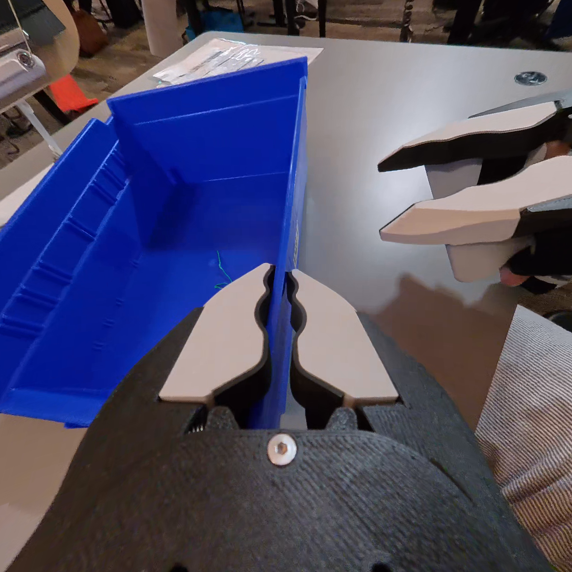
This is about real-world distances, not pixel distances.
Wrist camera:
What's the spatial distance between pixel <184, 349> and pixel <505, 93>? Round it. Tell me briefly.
Approximately 48 centimetres.
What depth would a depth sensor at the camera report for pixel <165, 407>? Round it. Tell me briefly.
Estimated at 6 centimetres.
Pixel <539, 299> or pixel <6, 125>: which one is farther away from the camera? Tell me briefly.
Pixel <6, 125>, I'd say.
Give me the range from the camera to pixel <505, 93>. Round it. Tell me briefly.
Looks like 31 centimetres.
